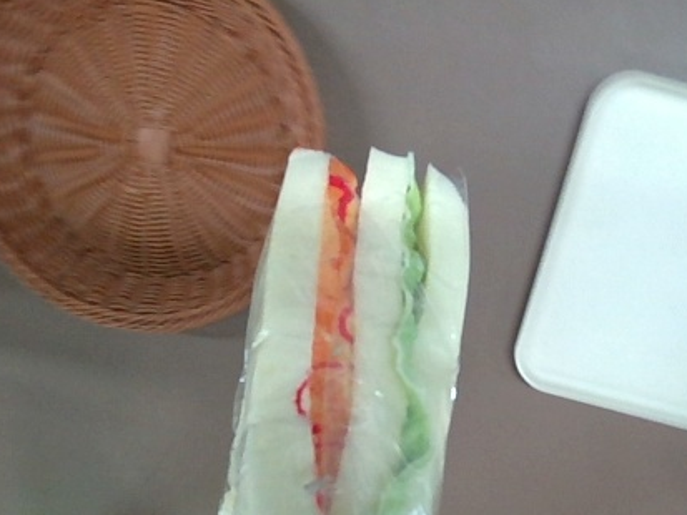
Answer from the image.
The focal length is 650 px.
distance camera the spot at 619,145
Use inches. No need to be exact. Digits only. 20
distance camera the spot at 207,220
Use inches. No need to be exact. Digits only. 22
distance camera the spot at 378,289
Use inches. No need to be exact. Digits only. 6
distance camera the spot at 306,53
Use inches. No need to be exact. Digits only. 21
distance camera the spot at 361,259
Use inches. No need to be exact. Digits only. 6
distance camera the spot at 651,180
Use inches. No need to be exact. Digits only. 20
